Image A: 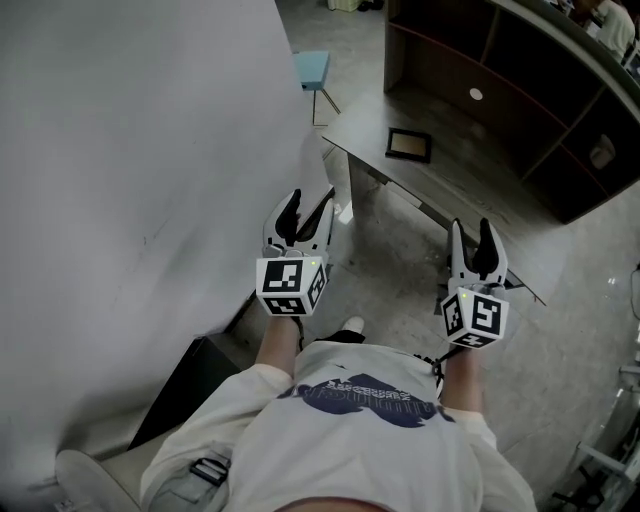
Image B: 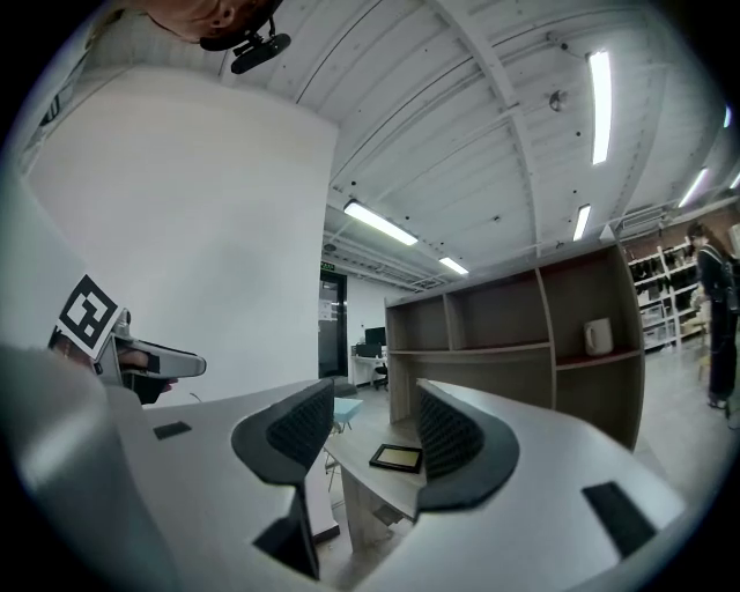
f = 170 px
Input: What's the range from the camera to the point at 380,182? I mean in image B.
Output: 1.891m
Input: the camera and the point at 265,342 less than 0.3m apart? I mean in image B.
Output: nope
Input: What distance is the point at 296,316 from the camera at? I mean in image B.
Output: 0.696m
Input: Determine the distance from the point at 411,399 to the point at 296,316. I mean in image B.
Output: 0.676m
